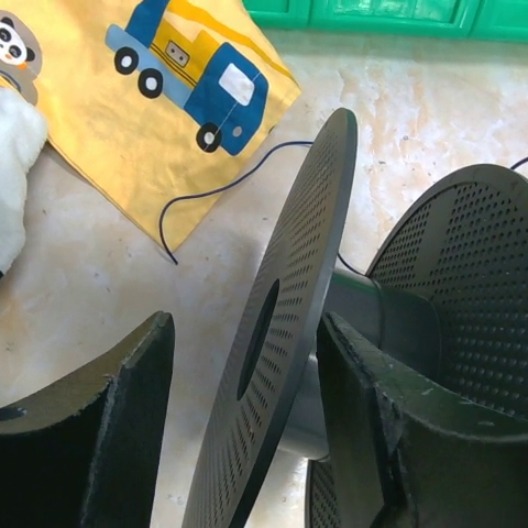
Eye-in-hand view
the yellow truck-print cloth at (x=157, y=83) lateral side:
Left.
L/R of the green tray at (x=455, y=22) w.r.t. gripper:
Right.
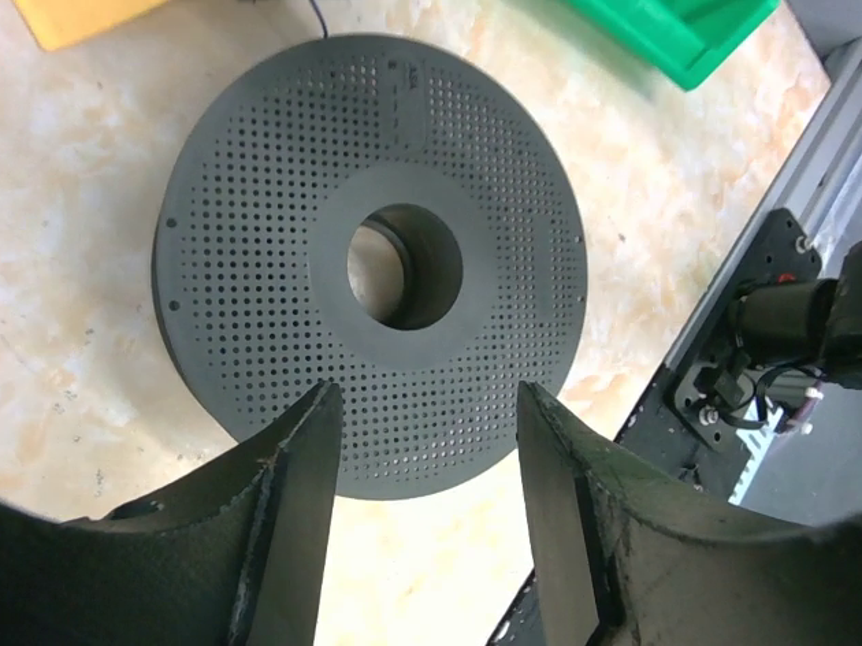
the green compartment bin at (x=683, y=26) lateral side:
Right.
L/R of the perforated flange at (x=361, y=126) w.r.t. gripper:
Left.
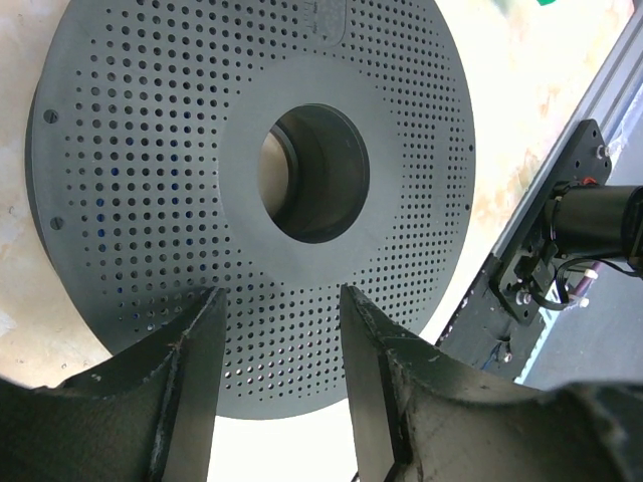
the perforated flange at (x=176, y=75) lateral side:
Left.
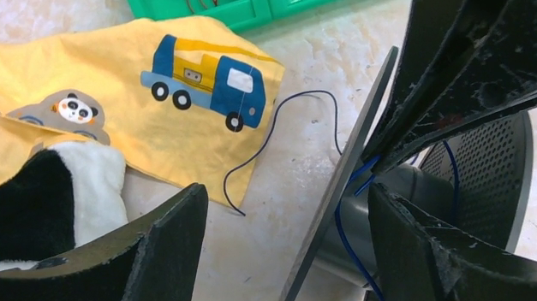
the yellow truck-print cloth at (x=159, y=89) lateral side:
Left.
